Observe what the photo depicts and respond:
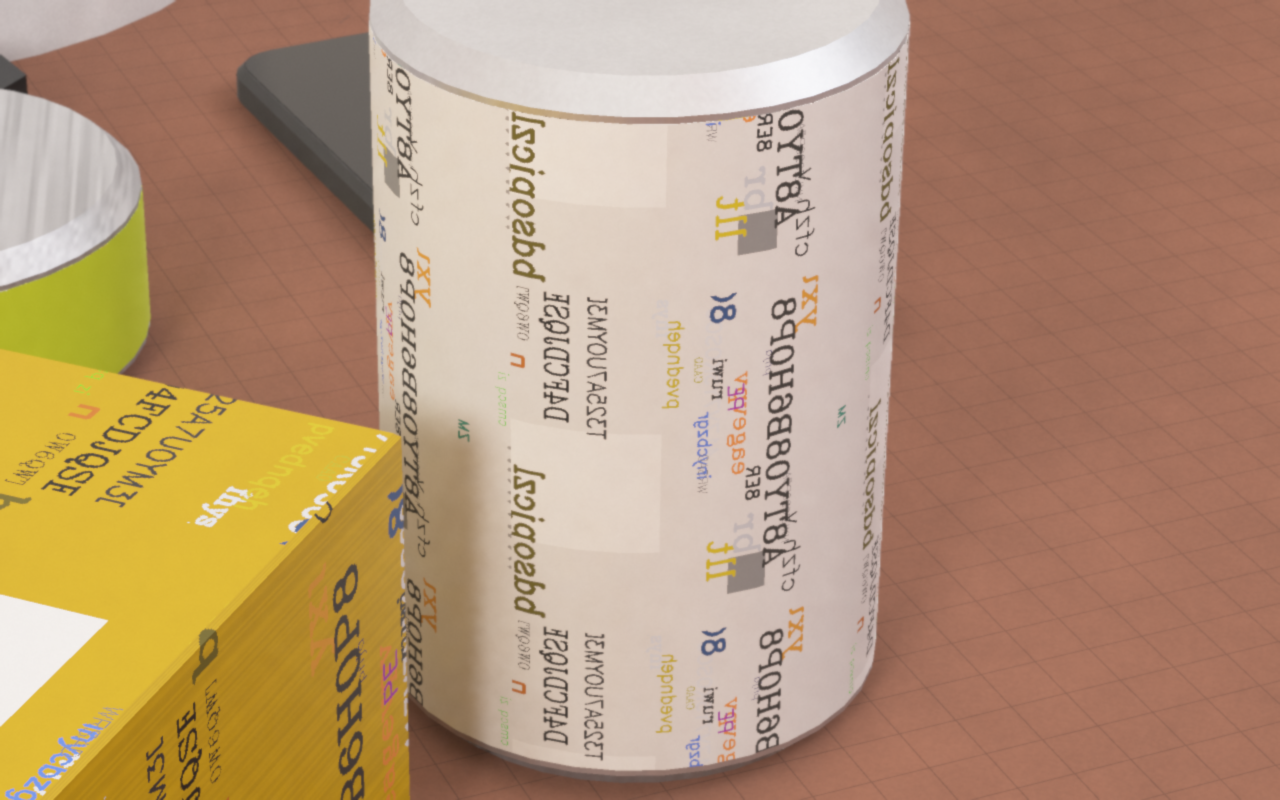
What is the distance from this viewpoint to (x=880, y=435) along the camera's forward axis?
1.592ft

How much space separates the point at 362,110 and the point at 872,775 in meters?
0.233

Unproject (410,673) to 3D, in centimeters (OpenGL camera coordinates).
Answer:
(-3.4, -4.0, -49.6)

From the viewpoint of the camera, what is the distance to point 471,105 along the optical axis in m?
0.440

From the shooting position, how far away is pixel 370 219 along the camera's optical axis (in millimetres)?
641

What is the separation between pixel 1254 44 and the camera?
28.84 inches

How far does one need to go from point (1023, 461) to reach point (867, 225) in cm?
12.2

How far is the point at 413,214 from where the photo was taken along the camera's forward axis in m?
0.457

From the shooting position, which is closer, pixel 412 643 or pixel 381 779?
pixel 381 779

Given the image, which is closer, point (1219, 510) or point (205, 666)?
point (205, 666)

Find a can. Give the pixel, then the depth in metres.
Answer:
(638,366), 0.451 metres

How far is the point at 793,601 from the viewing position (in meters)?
0.477

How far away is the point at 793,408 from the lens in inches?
18.17

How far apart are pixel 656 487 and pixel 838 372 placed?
0.098 ft

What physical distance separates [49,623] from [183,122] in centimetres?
30.9

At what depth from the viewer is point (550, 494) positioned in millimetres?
462

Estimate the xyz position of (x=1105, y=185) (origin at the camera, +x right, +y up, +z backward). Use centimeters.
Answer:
(9.2, 4.2, -66.8)
